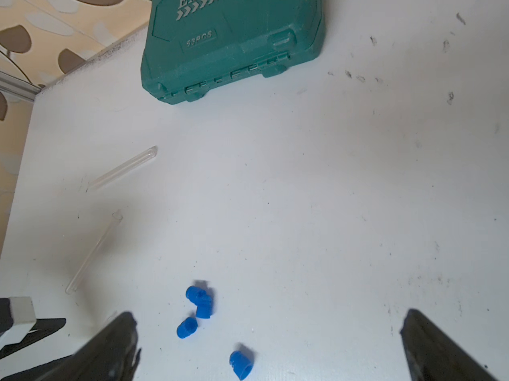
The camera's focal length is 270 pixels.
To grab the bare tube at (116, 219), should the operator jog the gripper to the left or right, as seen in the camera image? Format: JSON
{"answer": "left"}
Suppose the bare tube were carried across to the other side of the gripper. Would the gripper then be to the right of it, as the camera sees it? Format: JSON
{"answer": "no"}
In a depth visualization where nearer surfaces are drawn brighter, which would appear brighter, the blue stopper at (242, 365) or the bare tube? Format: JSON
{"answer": "the blue stopper"}
